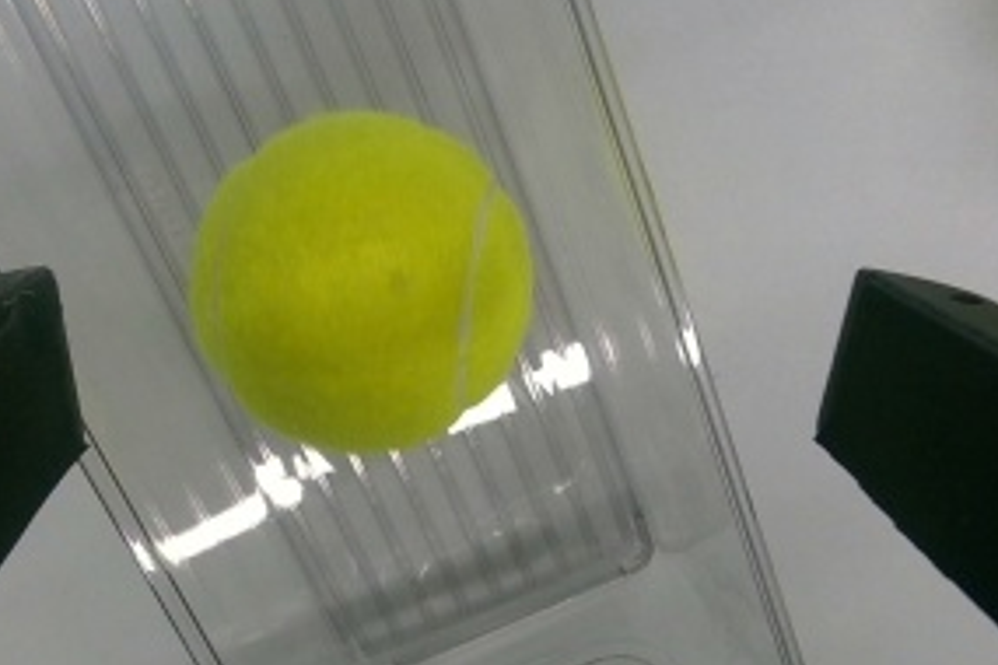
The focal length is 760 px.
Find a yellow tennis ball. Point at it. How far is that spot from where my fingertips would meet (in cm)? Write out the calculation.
Where the fingertips would meet: at (450, 310), depth ~ 10.8 cm
Yellow tennis ball: at (365, 285), depth ~ 12.3 cm
Ahead = object depth - fingertip depth = 12.3 - 10.8 = 1.5 cm
Right of the fingertips ~ -1.3 cm
Down from the fingertips ~ -0.5 cm
Distance = sqrt(ahead**2 + right**2 + down**2) = sqrt(1.5**2 + (-1.3)**2 + (-0.5)**2) = 2.0 cm
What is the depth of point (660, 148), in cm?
19.0
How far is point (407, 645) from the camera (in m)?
0.21
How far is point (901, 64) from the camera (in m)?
0.19
